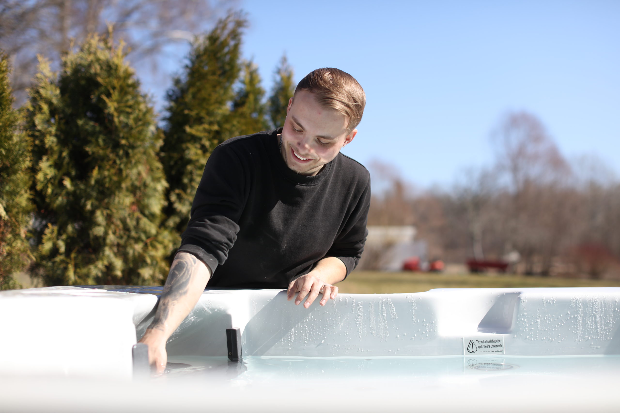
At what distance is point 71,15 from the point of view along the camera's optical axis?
8133 millimetres

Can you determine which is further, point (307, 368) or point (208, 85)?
point (208, 85)

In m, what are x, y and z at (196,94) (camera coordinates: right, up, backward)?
(-0.96, 0.94, -3.78)

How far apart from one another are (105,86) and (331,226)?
2.28 m

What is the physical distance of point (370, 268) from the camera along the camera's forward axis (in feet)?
53.7

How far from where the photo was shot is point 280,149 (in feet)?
5.84

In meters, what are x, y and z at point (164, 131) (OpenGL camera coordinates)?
(-1.25, 0.64, -3.83)

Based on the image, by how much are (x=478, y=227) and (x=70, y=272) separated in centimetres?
2112

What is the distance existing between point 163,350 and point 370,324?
32.3 inches

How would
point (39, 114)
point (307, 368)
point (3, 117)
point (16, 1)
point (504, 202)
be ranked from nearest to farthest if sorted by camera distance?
point (307, 368), point (3, 117), point (39, 114), point (16, 1), point (504, 202)

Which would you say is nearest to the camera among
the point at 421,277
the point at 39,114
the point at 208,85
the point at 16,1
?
the point at 39,114

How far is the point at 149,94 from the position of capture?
3.47m

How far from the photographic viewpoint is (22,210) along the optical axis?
268 cm

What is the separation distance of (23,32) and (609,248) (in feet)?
61.0

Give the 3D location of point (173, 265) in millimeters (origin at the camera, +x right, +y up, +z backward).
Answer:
(-433, -186, -1421)

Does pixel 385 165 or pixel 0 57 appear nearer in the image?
pixel 0 57

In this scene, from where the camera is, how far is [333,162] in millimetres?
1863

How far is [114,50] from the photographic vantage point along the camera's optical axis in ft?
11.4

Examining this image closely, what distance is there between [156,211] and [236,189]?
200 cm

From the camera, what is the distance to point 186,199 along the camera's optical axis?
12.1ft

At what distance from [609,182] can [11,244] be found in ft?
70.4

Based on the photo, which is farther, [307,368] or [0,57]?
[0,57]

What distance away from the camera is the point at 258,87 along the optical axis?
14.3ft
